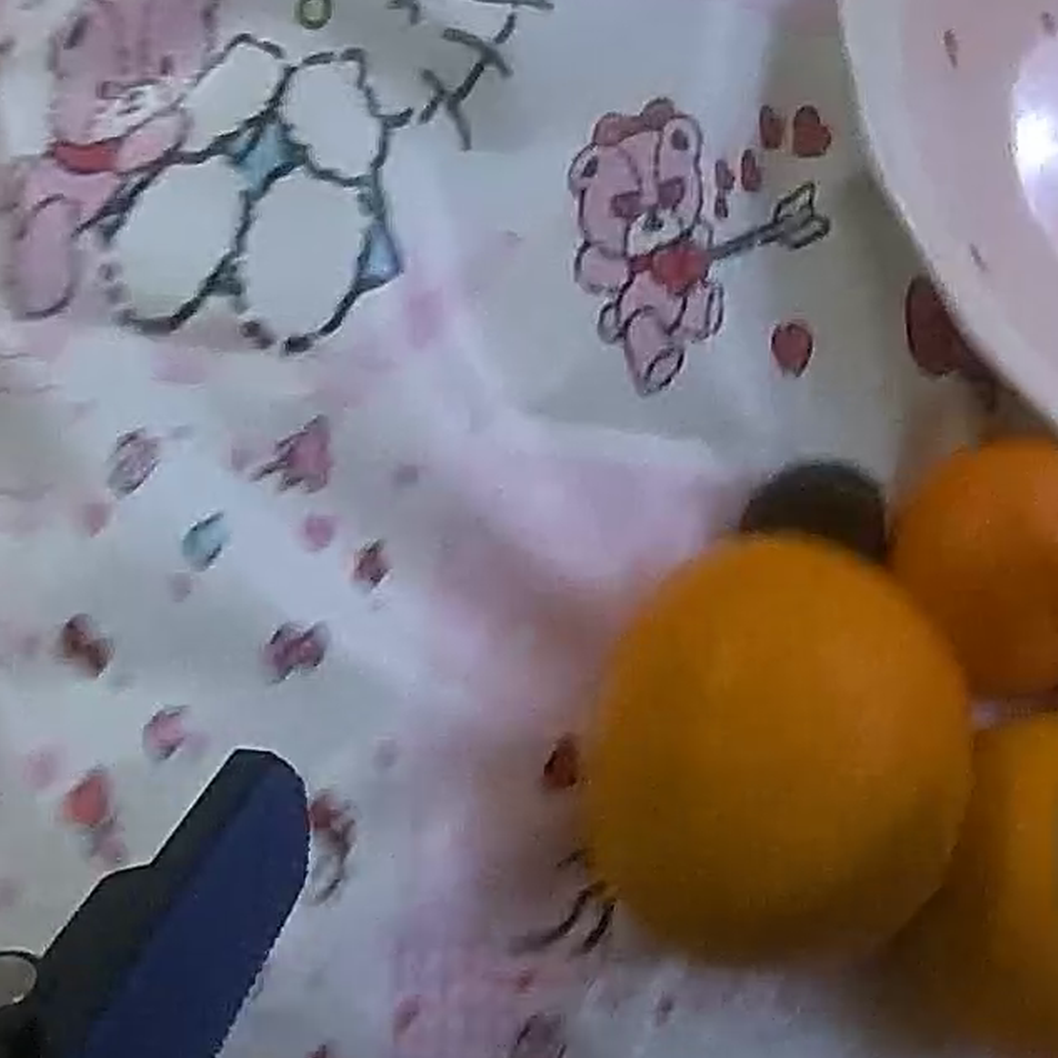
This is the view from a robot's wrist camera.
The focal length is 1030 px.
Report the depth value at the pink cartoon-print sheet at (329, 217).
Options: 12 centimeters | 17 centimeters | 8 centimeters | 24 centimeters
17 centimeters

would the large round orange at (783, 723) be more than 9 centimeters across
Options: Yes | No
No

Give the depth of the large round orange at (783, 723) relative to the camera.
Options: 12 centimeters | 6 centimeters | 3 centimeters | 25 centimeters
12 centimeters

